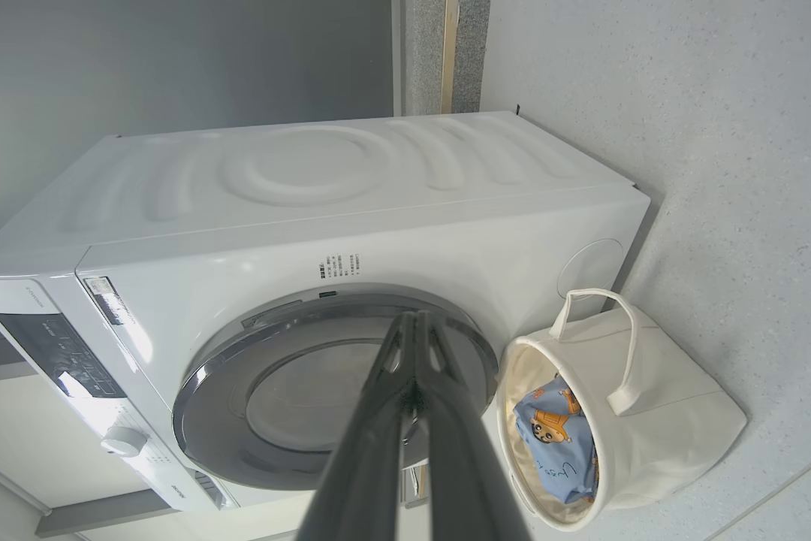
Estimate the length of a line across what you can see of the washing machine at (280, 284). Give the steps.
Physical span ≈ 84.4 cm
Edges: (101, 444), (474, 113)
Apparent span = sqrt((474 - 101)^2 + (444 - 113)^2) = 499 px
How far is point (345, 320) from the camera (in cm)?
45.7
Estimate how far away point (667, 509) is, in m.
0.558
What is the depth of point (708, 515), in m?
0.488
